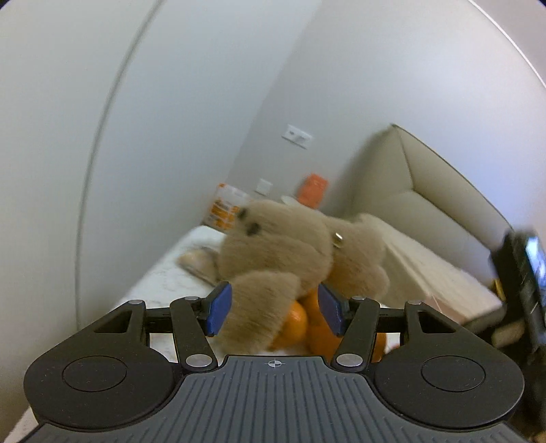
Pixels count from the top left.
Would point 144,346 be farther from the viewpoint than point 265,190? Return a boolean. -> false
what is the distance from camera to point 399,120 minus the distance to point 284,297 -> Point 399,120 sits 1.20 metres further back.
Give an estimate of the distance between point 304,29 and point 284,297. -> Close to 1.69 metres.
Please report the distance between the lens and point 395,132. -> Maybe 1.33 metres.
How much distance separates the camera from point 304,29? -> Approximately 1.26 metres.
Estimate depth: point 472,144. -> 1.37 metres, roughly.
